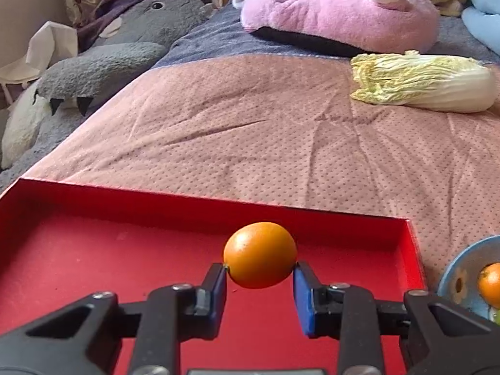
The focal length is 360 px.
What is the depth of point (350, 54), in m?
0.55
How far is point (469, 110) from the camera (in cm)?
43.8
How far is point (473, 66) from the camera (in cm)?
41.3
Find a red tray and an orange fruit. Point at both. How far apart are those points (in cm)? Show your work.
Red tray: pixel (154, 200), depth ≈ 27.0 cm
Orange fruit: pixel (260, 255), depth ≈ 14.7 cm
Offset in the image plane ≈ 8.2 cm
Depth offset = 27.0 - 14.7 = 12.3 cm
Total distance = √(offset in the image plane² + depth offset²) = √(8.2² + 12.3²) = 14.8 cm
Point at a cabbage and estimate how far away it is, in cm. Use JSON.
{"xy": [427, 82], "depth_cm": 43.1}
